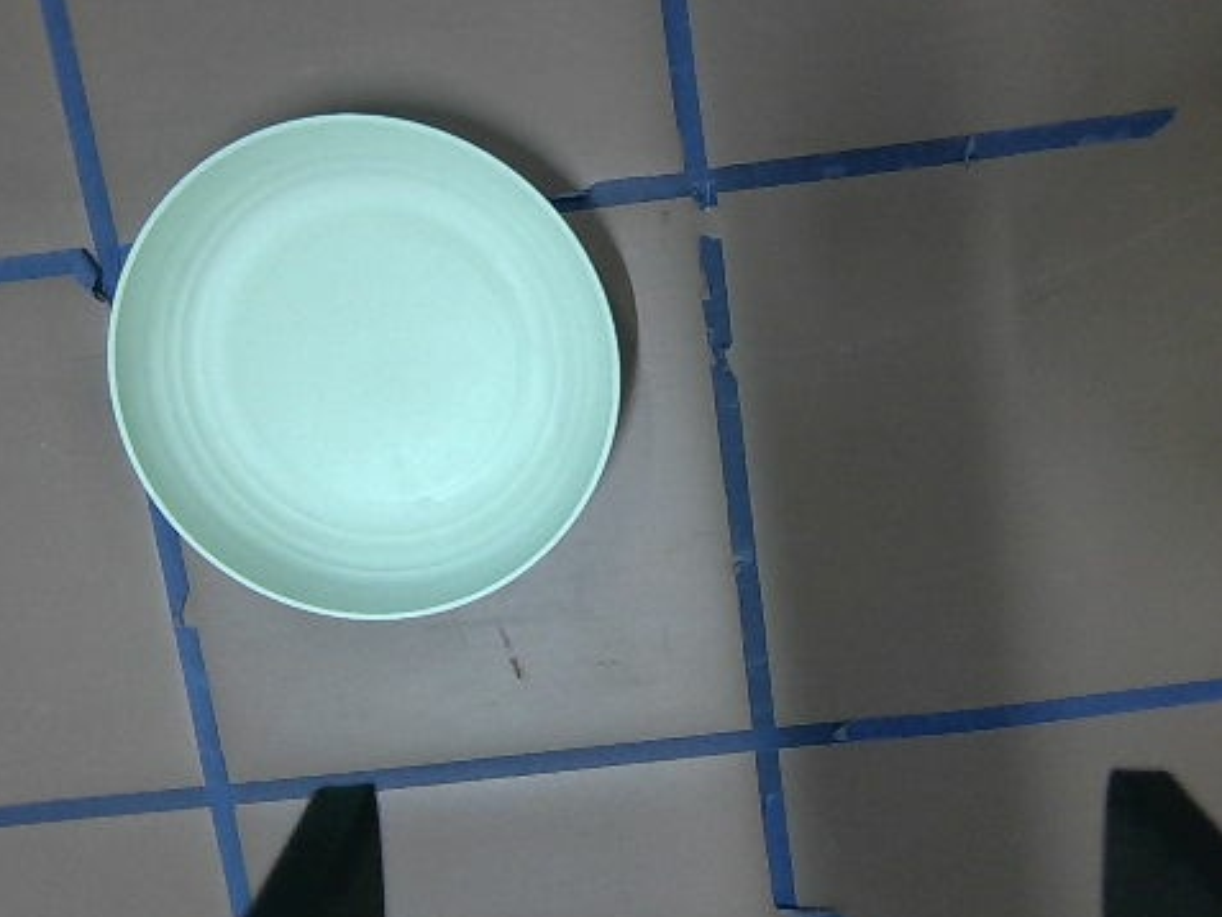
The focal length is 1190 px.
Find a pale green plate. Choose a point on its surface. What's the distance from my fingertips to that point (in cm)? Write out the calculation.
Where the fingertips would meet: pixel (734, 812), depth ~ 16.0 cm
Pale green plate: pixel (362, 400), depth ~ 48.5 cm
Forward = object depth - fingertip depth = 48.5 - 16.0 = 32.5 cm
Right of the fingertips ~ -12.6 cm
Down from the fingertips ~ -5.2 cm
Distance = sqrt(forward**2 + right**2 + down**2) = sqrt(32.5**2 + (-12.6)**2 + (-5.2)**2) = 35.2 cm
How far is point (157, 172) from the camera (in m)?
0.475
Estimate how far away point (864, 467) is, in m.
0.489
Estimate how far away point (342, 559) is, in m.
0.491
